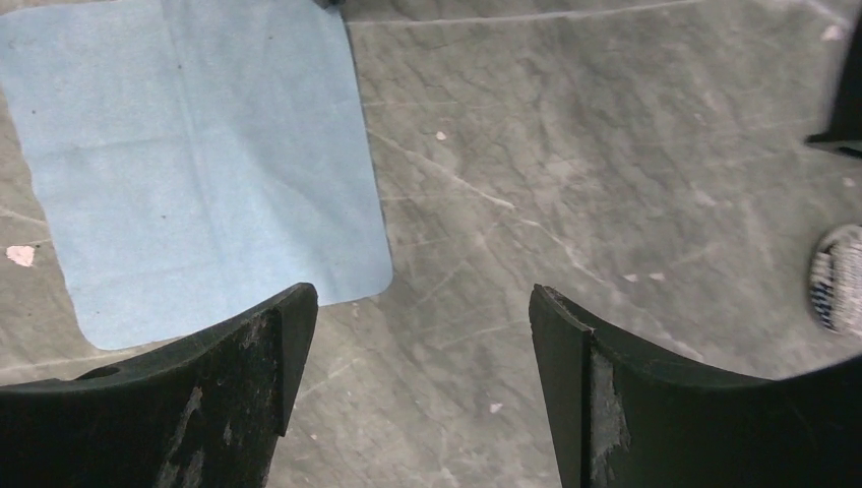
Q1. Which way should I jog the tool to line it up with the light-blue cloth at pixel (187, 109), left or right? Answer in a sentence.
A1. With the gripper as reference, the light-blue cloth sits to the left.

Q2. Estimate how much forward motion is left before the fingertips come level with the light-blue cloth. Answer in a sentence.
A2. In the gripper's forward direction, the gap from the tips to the light-blue cloth measures 7.8 cm.

